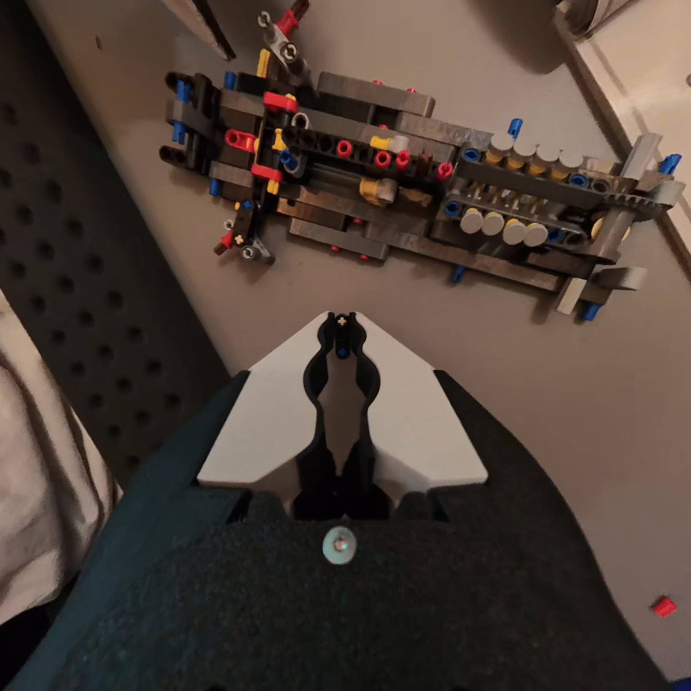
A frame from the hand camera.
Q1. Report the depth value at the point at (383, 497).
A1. 17.6 cm

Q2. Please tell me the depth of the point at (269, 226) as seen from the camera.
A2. 16.0 cm

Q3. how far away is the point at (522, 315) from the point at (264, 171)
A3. 14.3 cm

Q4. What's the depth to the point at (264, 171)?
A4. 13.4 cm

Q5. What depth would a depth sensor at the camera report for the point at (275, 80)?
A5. 13.9 cm

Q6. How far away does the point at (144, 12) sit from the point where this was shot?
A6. 15.1 cm

